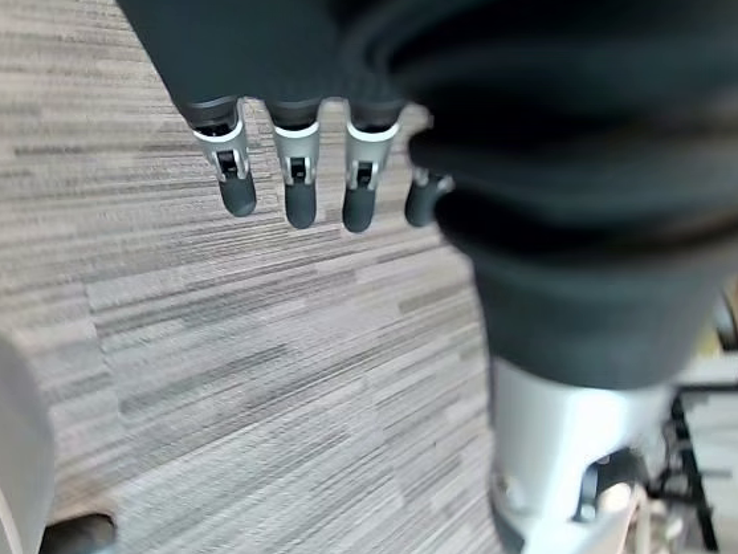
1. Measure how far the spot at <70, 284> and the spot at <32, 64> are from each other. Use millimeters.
Roughly 310 millimetres in a straight line.
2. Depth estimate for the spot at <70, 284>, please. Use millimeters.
Looks like 532 millimetres.
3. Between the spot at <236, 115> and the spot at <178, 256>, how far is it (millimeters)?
I'd say 579 millimetres.
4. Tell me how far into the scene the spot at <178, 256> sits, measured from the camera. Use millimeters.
Close to 629 millimetres.
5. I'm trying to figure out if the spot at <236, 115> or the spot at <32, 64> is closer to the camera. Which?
The spot at <236, 115> is the nearer one.
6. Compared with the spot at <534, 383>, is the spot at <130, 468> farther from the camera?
yes
